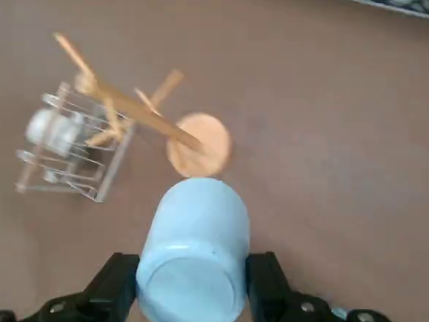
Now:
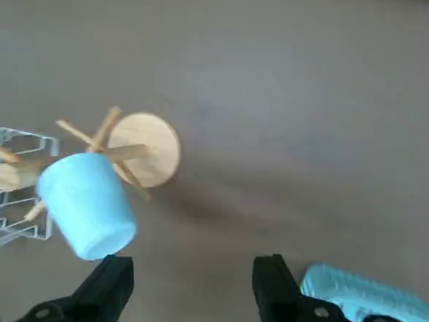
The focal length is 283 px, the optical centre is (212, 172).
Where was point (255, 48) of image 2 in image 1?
[317, 76]
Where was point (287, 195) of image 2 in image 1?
[317, 218]
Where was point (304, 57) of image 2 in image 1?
[362, 91]
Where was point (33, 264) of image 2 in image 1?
[78, 220]
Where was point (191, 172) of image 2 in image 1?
[231, 173]
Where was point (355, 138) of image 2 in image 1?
[404, 177]
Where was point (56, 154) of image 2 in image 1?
[128, 132]
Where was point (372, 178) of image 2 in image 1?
[417, 224]
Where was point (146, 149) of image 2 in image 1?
[198, 143]
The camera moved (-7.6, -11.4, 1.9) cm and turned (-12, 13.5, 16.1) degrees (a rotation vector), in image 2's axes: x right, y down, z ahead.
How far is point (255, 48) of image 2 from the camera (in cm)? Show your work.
Match in image 1: (317, 76)
Lens distortion: small
With the camera's turn undone = (317, 76) rotated by (12, -13.5, -16.1) degrees = (213, -8)
Parallax in y = -8 - 48 = -56 px
Pixels from centre = -8 - 172 = -180 px
Depth = (focal length × move down - pixels from centre × move ahead) / parallax = (283 × (-11.4) - (-180) × 1.9) / (-56) = (-3226.2 - (-342)) / (-56) = -2884.2 / (-56) = 51.5 cm
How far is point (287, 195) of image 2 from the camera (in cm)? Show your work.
Match in image 1: (317, 218)
Lens distortion: small
With the camera's turn undone = (317, 218) rotated by (12, -13.5, -16.1) degrees = (246, 138)
Parallax in y = 138 - 195 = -57 px
Pixels from centre = 138 - 172 = -34 px
Depth = (focal length × move down - pixels from centre × move ahead) / parallax = (283 × (-11.4) - (-34) × 1.9) / (-57) = (-3226.2 - (-64.6)) / (-57) = -3161.6 / (-57) = 55.5 cm
